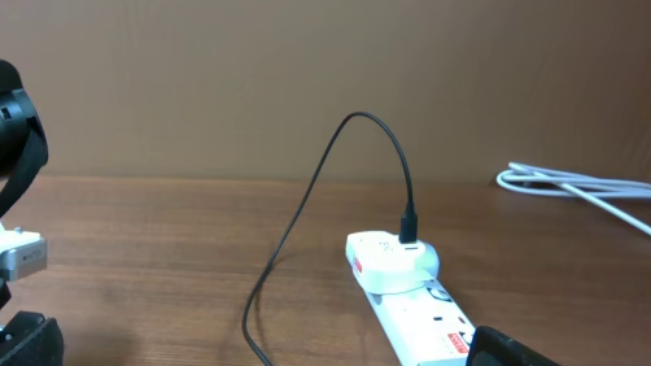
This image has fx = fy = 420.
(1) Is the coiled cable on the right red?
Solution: No, the coiled cable on the right is white.
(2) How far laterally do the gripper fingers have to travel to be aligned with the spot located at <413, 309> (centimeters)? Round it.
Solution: 12 centimetres to the right, more or less.
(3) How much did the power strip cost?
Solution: Can't tell from the photo.
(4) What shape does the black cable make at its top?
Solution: A curved arch.
